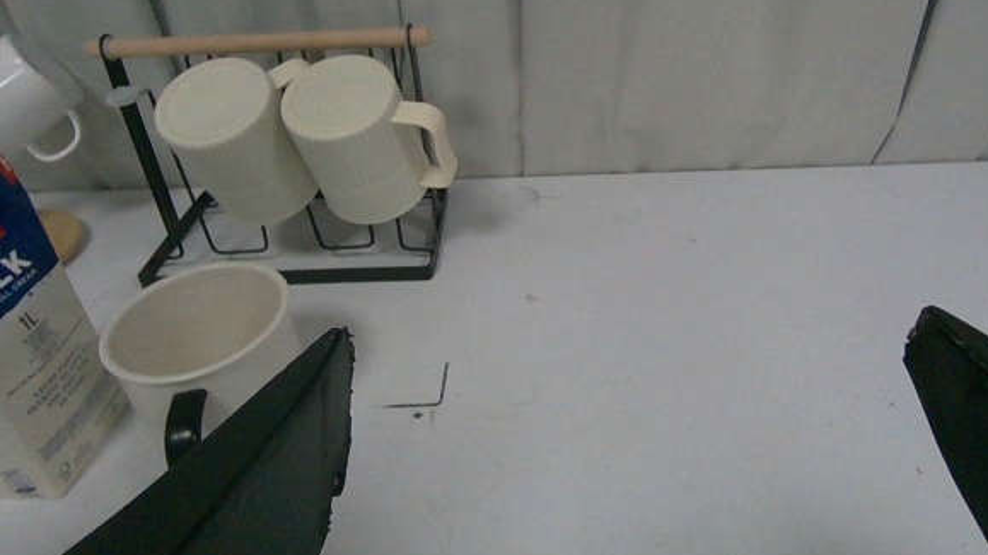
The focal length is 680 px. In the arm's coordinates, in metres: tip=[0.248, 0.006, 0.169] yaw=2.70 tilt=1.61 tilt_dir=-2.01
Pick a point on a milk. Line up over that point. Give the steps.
Milk: pixel (43, 359)
Going straight down, the gripper lands: below the image
Error right in the image ≈ -0.277 m
Error up in the image ≈ 0.186 m
Image right, in the arm's axes = (cos(yaw), sin(yaw)) = (cos(2.70), sin(2.70)) = (-0.904, 0.427)
Image up, in the arm's axes = (-sin(yaw), cos(yaw)) = (-0.427, -0.904)
Move = error right × image right + error up × image up = -0.277 × (-0.904, 0.427) + 0.186 × (-0.427, -0.904) = (0.171, -0.286) m
New position = tip + move = (0.248, 0.006) + (0.171, -0.286) = (0.419, -0.280) m
Length of the move = √(0.171² + (-0.286)²) = 0.333 m
Already lined up (within 0.02 m)? 0.333 ≥ 0.02, so no
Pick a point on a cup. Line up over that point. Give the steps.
Cup: pixel (193, 337)
Going straight down, the gripper lands: below the image
Error right in the image ≈ -0.227 m
Error up in the image ≈ 0.234 m
Image right, in the arm's axes = (cos(yaw), sin(yaw)) = (cos(2.70), sin(2.70)) = (-0.904, 0.427)
Image up, in the arm's axes = (-sin(yaw), cos(yaw)) = (-0.427, -0.904)
Move = error right × image right + error up × image up = -0.227 × (-0.904, 0.427) + 0.234 × (-0.427, -0.904) = (0.105, -0.308) m
New position = tip + move = (0.248, 0.006) + (0.105, -0.308) = (0.353, -0.302) m
Length of the move = √(0.105² + (-0.308)²) = 0.325 m
Already lined up (within 0.02 m)? 0.325 ≥ 0.02, so no
